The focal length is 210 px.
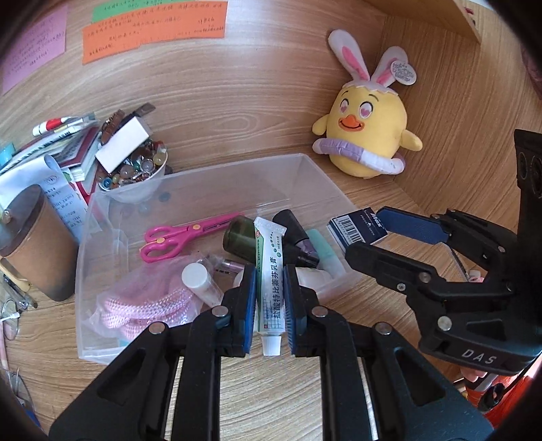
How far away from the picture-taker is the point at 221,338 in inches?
2.67

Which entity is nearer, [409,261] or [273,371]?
[409,261]

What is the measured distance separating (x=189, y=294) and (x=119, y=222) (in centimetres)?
16.4

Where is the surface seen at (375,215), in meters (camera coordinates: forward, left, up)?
(0.148, -0.081, 0.004)

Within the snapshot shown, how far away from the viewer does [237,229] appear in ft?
0.654

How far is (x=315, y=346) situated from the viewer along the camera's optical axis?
0.066 meters

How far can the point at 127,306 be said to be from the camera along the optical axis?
0.085 metres

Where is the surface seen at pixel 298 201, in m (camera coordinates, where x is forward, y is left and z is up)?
(0.286, -0.037, 0.026)

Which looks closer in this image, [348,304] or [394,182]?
[348,304]

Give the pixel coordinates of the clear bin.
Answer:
[210,176]

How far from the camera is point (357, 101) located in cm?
27.7

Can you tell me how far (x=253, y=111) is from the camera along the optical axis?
0.321 meters

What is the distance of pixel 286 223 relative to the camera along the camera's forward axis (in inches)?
9.07

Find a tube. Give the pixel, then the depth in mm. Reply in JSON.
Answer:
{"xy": [269, 271], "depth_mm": 118}

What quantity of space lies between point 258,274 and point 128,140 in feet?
0.731

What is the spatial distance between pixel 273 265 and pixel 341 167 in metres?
0.276

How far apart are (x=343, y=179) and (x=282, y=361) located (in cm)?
30.4

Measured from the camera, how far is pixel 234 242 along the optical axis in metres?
0.199

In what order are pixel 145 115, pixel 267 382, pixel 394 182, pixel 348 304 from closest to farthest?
pixel 267 382, pixel 348 304, pixel 145 115, pixel 394 182
